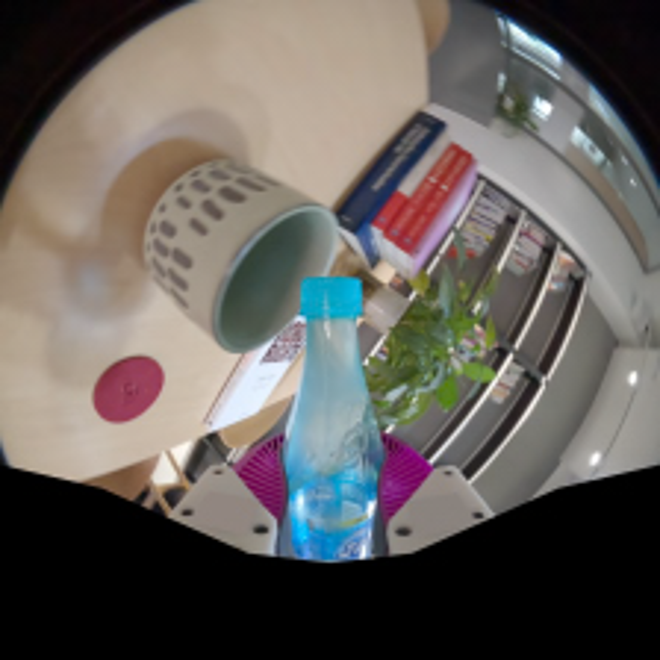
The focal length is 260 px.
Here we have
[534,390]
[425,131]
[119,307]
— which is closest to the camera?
[119,307]

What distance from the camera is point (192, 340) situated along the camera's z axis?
0.759ft

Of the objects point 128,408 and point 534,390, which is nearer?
point 128,408

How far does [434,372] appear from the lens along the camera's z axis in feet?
1.403

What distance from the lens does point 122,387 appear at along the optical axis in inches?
6.57

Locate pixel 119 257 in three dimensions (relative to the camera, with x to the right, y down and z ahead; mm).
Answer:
(-132, -44, 113)

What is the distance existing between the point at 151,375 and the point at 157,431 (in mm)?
115

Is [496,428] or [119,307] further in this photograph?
[496,428]

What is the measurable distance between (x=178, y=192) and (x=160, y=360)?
6.39 inches

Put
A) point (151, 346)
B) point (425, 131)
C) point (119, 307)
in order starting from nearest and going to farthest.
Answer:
point (119, 307) → point (151, 346) → point (425, 131)

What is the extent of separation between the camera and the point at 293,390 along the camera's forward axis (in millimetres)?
740

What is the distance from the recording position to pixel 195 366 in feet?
0.857

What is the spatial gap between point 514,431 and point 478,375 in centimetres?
155.6

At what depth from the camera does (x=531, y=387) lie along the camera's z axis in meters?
1.521

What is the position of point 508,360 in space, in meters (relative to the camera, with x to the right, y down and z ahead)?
(1.222, 0.219, 1.459)

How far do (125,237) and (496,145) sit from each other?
247.6 centimetres

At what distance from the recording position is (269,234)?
0.564 feet

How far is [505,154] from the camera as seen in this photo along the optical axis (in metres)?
1.346

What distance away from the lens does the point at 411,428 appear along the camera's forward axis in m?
1.875

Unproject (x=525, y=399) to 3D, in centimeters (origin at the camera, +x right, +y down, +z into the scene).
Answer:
(152.0, 54.7, 151.4)

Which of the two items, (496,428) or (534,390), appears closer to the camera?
(534,390)

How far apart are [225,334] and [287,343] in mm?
285

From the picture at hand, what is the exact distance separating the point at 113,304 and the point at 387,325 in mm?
489
